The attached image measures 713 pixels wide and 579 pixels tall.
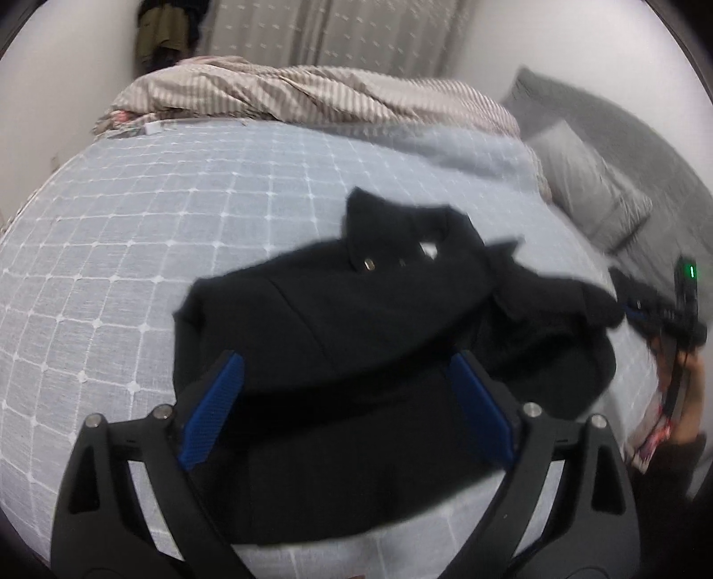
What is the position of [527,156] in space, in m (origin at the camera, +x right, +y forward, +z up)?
(0.699, 0.793, 0.481)

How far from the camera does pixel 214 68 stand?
1.875ft

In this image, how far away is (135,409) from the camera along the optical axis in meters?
0.170

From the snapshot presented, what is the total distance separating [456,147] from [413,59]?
1666mm

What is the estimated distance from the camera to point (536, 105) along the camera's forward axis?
3.407 feet

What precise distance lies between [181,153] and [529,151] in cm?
116.7

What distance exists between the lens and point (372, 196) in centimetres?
43.6

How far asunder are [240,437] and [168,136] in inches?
29.15

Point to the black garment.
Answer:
[379,339]

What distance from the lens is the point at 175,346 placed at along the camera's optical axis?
0.219m

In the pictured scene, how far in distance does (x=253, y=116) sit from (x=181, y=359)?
2.452 ft

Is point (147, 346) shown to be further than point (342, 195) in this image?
No

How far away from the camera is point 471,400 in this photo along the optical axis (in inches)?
3.51

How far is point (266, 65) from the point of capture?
57.33 inches

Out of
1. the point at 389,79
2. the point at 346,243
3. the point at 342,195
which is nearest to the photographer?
the point at 346,243

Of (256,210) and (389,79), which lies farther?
(389,79)

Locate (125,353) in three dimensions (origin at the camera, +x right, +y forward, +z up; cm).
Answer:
(-21.6, 20.0, -7.1)

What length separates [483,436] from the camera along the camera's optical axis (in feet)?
0.244
